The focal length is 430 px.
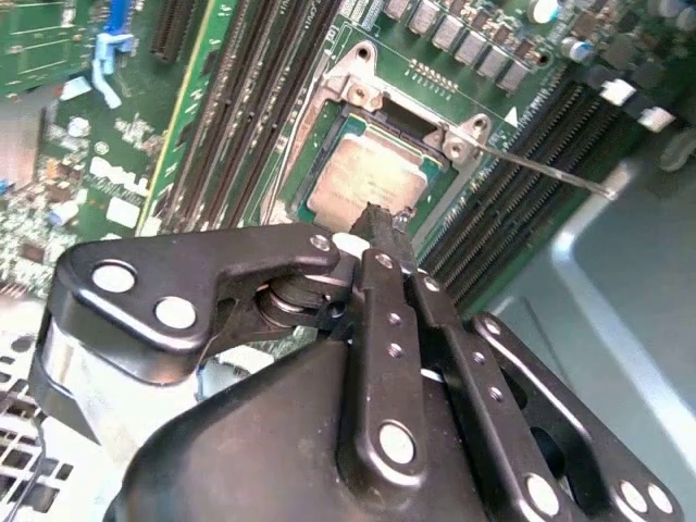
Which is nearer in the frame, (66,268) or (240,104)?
(66,268)

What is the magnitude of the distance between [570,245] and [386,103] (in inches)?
4.29

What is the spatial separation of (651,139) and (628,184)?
20mm

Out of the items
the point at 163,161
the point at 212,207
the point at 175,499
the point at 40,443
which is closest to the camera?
the point at 175,499

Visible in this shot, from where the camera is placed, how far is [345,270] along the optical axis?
0.115 m

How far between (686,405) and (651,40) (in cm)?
13.1

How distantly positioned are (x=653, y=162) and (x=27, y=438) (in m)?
0.340

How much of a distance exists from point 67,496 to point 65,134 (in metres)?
0.185

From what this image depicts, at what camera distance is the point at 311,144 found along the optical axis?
0.604 feet

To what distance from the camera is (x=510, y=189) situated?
0.193 metres

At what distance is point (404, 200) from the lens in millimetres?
189

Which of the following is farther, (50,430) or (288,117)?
(50,430)

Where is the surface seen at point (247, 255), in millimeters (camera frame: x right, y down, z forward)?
(-21, -1, 92)

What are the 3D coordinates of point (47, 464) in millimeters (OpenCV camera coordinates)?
(-162, 112, 231)

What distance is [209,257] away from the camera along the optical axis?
0.085 m

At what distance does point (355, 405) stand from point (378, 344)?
16 millimetres

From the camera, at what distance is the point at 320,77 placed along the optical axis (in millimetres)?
169

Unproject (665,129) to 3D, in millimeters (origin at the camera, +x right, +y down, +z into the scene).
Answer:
(130, -52, 173)

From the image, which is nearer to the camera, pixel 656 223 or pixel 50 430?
pixel 656 223

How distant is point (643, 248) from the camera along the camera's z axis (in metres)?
0.167

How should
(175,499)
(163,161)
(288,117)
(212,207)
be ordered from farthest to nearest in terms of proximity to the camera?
(212,207)
(288,117)
(163,161)
(175,499)

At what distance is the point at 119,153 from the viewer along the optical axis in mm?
189

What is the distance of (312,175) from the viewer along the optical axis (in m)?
0.189
